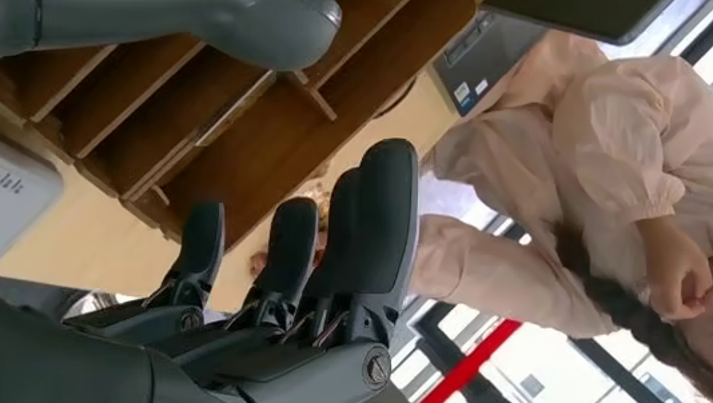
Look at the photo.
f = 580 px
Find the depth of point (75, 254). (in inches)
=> 16.0 inches.
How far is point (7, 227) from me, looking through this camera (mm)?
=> 324 millimetres.
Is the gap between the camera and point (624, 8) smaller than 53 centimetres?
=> Yes.
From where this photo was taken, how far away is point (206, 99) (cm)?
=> 26.7 centimetres.
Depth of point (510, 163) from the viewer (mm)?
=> 899 millimetres.
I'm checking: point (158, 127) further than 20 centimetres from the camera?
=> Yes.
